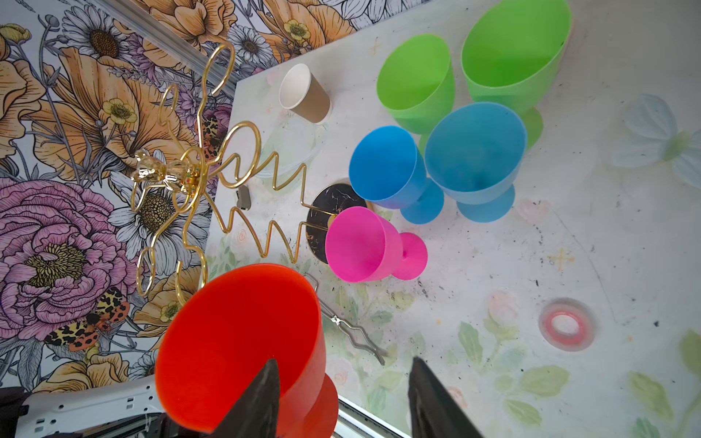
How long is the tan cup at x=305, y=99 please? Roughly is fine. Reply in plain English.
At full length, the tan cup at x=305, y=99 measures close to 11cm.
